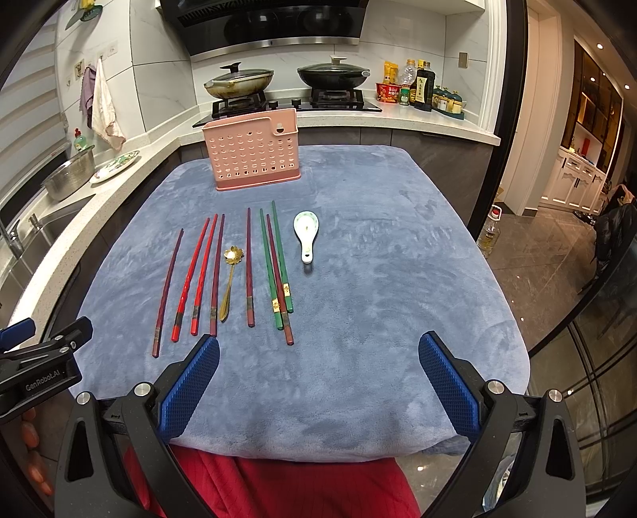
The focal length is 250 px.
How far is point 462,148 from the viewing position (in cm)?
82.0

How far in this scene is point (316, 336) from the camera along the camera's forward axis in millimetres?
260

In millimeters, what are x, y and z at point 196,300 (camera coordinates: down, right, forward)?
(42, -159, 290)

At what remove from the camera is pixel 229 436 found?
0.599 ft

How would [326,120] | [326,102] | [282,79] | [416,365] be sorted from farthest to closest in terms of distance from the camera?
1. [282,79]
2. [326,102]
3. [326,120]
4. [416,365]

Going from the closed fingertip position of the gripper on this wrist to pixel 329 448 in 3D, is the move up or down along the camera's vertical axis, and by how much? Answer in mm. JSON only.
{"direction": "down", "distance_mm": 125}

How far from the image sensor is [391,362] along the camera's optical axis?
234mm

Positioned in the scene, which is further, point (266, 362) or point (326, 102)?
point (326, 102)

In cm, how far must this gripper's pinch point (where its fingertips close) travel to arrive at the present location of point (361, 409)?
12.6

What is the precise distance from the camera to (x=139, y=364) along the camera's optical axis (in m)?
0.23

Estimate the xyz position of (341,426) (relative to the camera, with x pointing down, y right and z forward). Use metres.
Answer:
(0.145, 0.020, 0.192)

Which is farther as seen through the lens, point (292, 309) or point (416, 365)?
point (292, 309)

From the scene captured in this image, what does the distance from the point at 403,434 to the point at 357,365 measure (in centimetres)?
8.6

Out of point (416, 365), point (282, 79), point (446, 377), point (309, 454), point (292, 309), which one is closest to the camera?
point (446, 377)

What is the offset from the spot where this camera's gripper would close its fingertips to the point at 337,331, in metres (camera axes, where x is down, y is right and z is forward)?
(0.033, 0.018, 0.135)

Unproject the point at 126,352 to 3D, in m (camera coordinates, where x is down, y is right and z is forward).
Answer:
(0.111, -0.255, 0.236)

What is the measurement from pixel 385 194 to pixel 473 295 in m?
0.26

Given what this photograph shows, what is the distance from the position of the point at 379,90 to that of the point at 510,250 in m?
1.44

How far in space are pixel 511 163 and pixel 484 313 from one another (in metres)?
2.23

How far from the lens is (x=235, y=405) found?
20.6 centimetres

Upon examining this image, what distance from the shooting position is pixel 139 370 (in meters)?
0.22

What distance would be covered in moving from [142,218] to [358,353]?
510 mm

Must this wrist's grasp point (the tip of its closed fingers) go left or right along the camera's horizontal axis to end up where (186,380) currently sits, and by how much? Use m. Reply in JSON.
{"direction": "left", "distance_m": 0.051}

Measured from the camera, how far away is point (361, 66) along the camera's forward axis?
3.287 ft

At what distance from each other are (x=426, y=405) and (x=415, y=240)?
245 millimetres

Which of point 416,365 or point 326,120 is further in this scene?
point 326,120

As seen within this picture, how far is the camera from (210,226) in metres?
0.40
